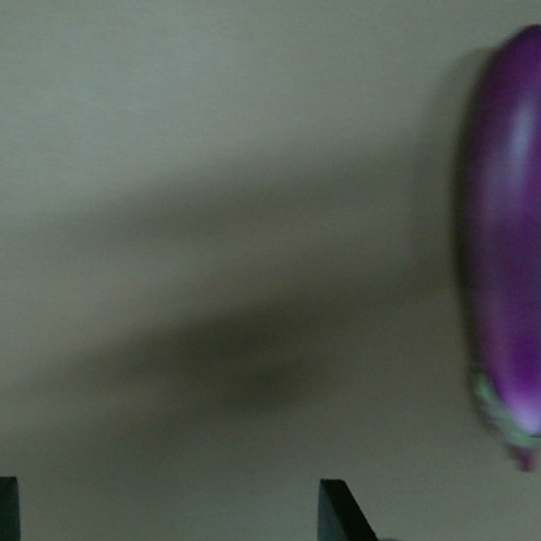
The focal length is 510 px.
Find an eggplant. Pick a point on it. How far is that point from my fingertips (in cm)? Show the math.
Where the fingertips would meet: at (170, 489), depth ≈ 16.4 cm
Eggplant: at (515, 239), depth ≈ 25.0 cm
Forward = object depth - fingertip depth = 25.0 - 16.4 = 8.6 cm
Right of the fingertips ≈ 16.6 cm
Down from the fingertips ≈ -9.1 cm
Total distance = √(forward² + right² + down²) = √(8.6² + 16.6² + (-9.1)²) = 20.8 cm
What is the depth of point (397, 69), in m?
0.26
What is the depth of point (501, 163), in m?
0.24
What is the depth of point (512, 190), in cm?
24.3
